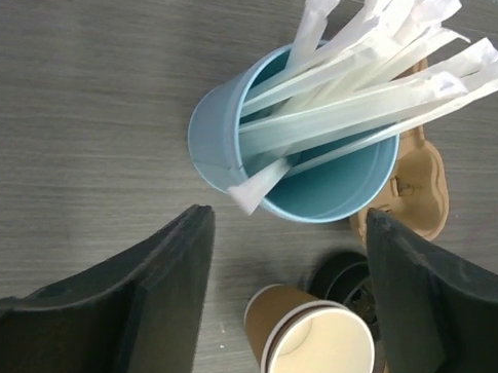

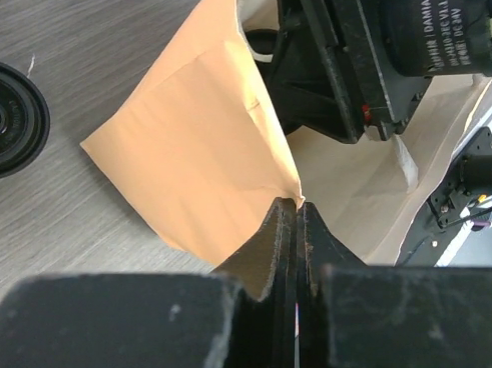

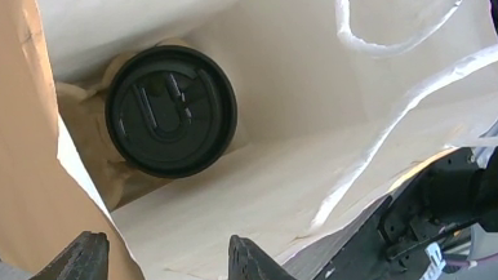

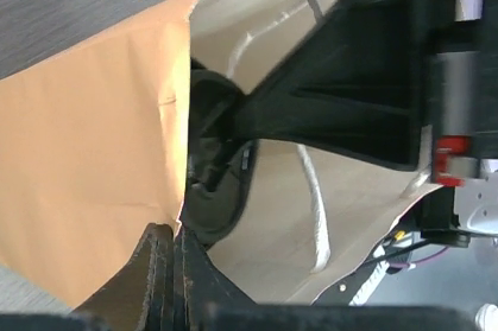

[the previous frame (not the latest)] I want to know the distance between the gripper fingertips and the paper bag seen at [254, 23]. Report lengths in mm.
242 millimetres

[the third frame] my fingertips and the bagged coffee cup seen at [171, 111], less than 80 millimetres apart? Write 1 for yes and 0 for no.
0

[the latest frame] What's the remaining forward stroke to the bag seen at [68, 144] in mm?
38 millimetres

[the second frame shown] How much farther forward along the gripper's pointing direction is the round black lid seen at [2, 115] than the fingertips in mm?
117 millimetres

